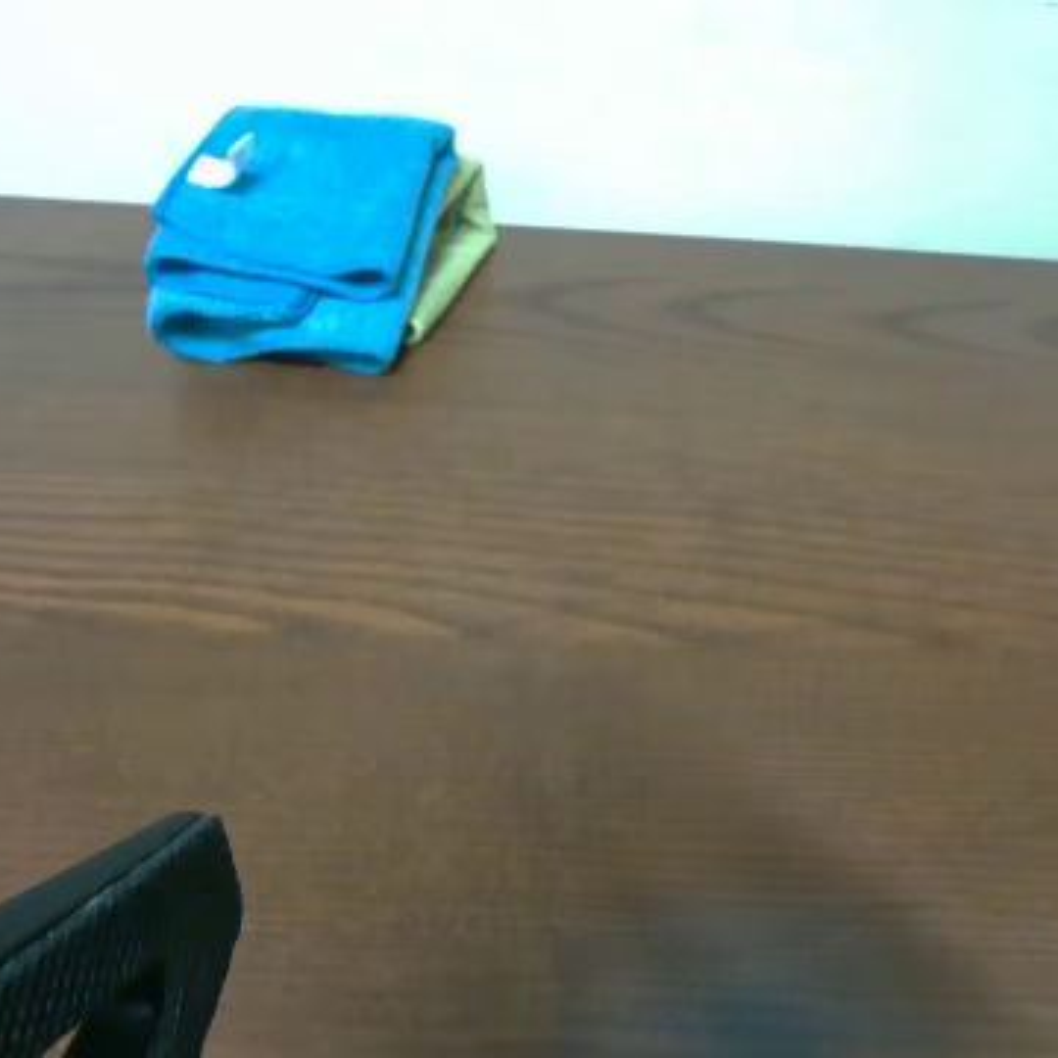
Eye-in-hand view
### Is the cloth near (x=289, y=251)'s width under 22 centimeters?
yes

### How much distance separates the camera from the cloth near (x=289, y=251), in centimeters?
Estimated at 43.5 centimeters.

